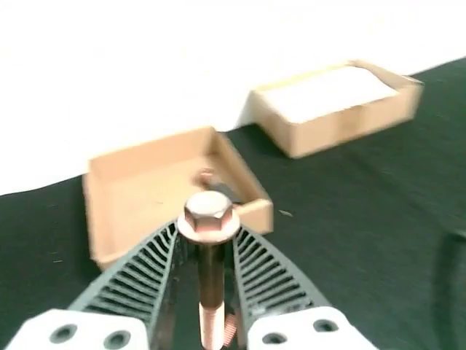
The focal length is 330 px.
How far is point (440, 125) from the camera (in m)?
0.423
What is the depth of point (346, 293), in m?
0.267
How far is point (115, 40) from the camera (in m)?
0.340
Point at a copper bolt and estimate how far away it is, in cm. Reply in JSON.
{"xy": [209, 220], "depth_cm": 10.6}
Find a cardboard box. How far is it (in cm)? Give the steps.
Pixel: (300, 138)
Edge pixels: (261, 127), (418, 81)
Apparent size = sqrt((418 - 261)^2 + (127 - 81)^2) = 164 px
Physical size ≈ 20.2 cm
Depth = focal length * physical size / apparent size = 330 * 20.2 / 164 = 40.6 cm
